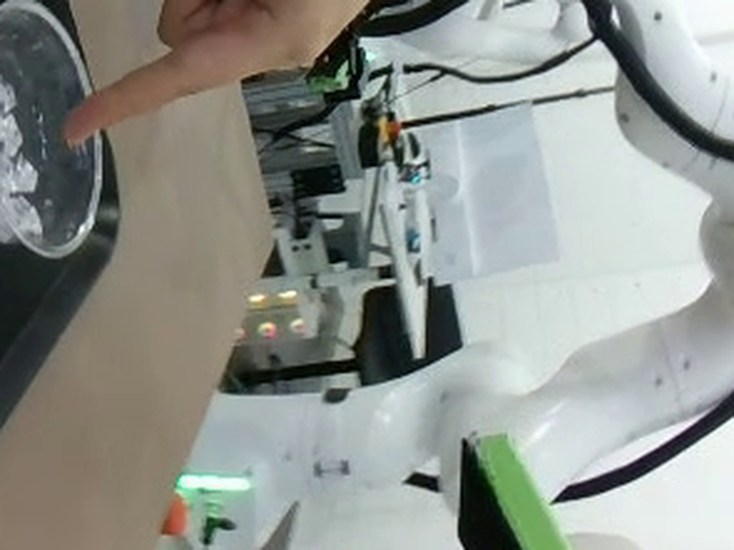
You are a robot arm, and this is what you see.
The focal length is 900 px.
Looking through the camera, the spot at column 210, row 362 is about seven hundred seventy-nine millimetres away.
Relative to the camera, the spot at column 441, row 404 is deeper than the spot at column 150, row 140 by two hundred forty-three millimetres.
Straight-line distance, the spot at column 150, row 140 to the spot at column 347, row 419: three hundred seventy-nine millimetres.
